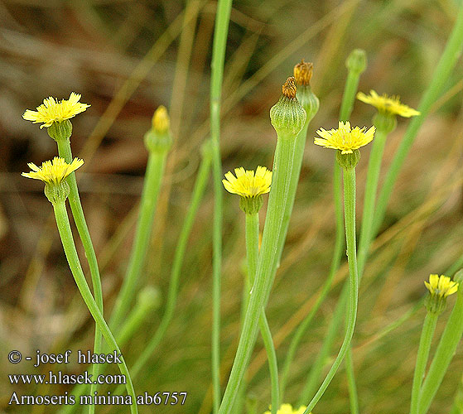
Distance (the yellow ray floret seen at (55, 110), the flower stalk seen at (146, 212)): 3.2 centimeters
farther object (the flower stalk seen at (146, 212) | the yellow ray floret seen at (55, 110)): the flower stalk
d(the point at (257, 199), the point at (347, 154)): 1.4 centimeters
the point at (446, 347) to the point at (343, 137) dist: 3.6 centimeters
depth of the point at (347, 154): 12.7 centimeters
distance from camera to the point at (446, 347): 14.0 centimeters
